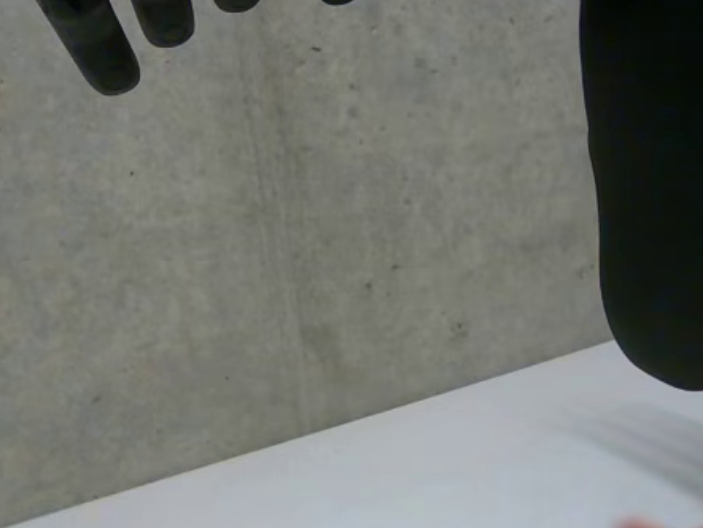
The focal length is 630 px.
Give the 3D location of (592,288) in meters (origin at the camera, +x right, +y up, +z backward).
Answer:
(0.334, -0.034, -0.861)

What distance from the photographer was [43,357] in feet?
2.01

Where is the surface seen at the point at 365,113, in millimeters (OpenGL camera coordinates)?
(16, 172, -709)

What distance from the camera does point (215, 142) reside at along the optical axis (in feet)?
2.13

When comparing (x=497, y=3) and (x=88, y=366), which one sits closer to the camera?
(x=88, y=366)

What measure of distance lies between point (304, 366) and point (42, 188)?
12.94 inches

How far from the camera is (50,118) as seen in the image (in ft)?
1.94

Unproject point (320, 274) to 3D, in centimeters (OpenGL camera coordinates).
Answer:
(-3.5, -1.1, -70.9)

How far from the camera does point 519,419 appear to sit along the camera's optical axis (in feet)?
2.23

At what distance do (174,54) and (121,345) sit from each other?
0.984 feet

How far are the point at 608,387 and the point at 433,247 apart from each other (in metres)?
0.26

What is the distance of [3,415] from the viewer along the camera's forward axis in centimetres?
60.5

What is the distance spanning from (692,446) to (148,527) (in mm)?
507

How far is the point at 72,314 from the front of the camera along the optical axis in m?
0.62

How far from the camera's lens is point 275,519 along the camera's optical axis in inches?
22.16

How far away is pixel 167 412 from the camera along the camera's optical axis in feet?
2.17

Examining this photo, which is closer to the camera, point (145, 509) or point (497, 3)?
point (145, 509)

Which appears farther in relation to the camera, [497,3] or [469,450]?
[497,3]

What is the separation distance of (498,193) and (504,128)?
0.271 feet

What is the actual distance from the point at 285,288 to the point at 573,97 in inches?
18.08

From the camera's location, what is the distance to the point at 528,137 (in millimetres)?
794
